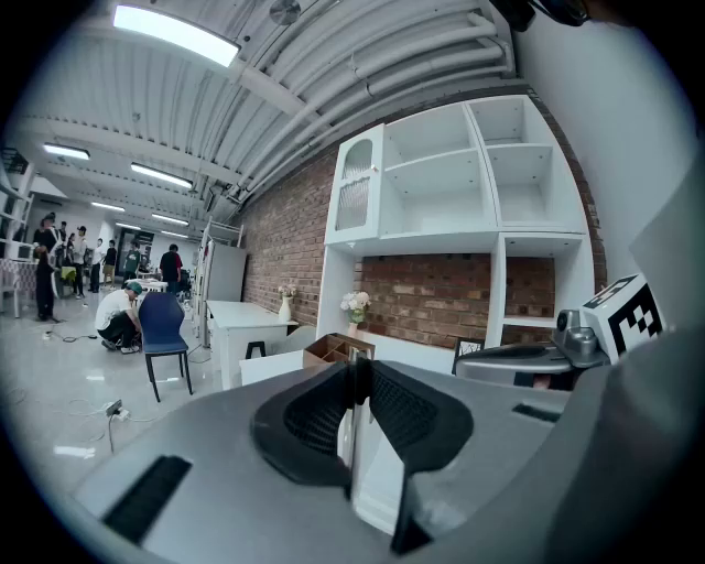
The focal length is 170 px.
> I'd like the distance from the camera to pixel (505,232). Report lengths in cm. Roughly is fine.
It's about 38 centimetres away.
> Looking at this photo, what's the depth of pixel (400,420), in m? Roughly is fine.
That's 0.08 metres.
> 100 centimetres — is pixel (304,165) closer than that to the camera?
no
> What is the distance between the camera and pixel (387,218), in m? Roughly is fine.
0.67 metres.
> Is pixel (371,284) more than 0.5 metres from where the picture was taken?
yes
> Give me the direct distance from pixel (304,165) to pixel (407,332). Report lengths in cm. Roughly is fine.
Approximately 208 centimetres.
